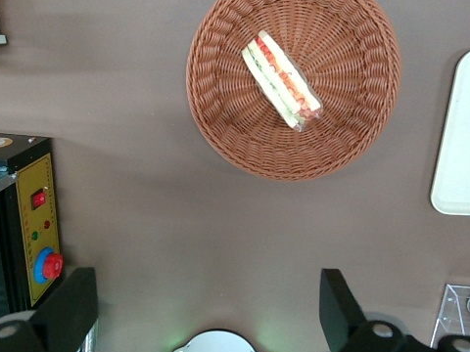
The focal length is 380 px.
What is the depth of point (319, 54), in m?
0.550
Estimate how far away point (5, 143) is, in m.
0.572
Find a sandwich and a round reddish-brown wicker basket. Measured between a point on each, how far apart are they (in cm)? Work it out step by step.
Sandwich: at (280, 82), depth ≈ 48.4 cm
Round reddish-brown wicker basket: at (217, 112), depth ≈ 57.5 cm
Gap across the image ≈ 9.0 cm
Depth gap = 57.5 - 48.4 = 9.1 cm
Distance = √(gap across the image² + depth gap²) = √(9.0² + 9.1²) = 12.8 cm
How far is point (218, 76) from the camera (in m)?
0.570
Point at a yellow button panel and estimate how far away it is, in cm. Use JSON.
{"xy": [30, 217], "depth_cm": 57.0}
